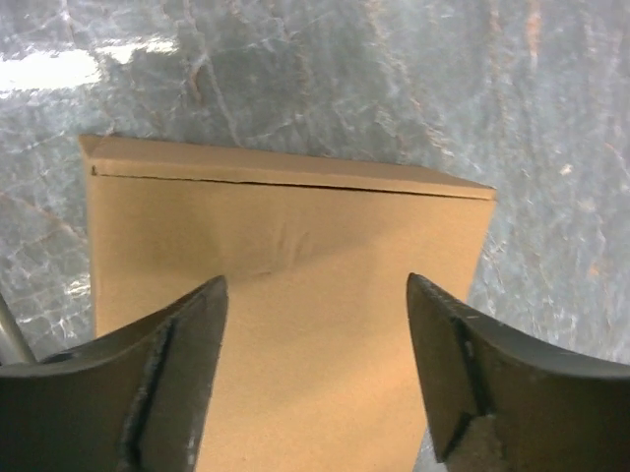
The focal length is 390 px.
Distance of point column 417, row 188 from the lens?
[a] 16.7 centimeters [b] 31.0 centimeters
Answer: a
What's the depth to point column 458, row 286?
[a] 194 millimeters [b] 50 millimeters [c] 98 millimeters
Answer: a
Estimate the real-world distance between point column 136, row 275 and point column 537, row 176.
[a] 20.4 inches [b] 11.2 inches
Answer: b
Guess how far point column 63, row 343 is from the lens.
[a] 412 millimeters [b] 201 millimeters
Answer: b
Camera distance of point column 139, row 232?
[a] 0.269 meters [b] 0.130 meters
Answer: b
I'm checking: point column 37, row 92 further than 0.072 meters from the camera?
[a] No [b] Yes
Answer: b
